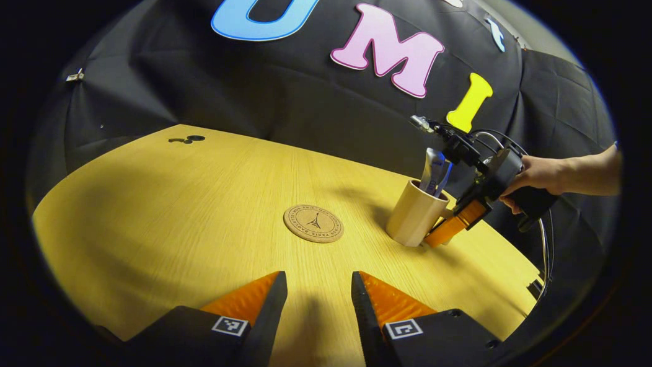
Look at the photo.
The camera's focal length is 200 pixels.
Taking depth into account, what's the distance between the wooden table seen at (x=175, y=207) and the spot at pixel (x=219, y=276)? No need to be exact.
126mm
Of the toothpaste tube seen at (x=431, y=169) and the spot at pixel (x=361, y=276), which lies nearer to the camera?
The spot at pixel (x=361, y=276)
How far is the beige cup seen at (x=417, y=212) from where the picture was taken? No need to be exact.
292mm
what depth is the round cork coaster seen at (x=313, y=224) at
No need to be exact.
286mm
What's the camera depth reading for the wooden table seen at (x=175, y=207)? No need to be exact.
202mm
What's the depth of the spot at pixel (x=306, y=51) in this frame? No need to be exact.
434mm
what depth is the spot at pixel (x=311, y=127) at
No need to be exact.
606mm
